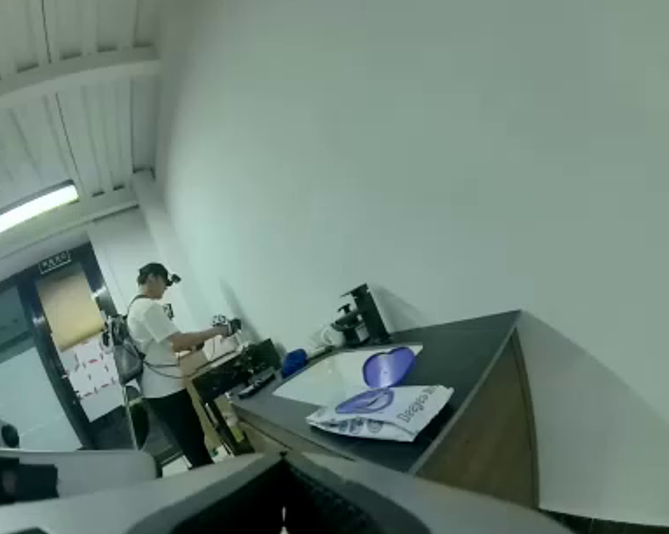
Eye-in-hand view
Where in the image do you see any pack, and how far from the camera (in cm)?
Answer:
(386, 410), 32 centimetres
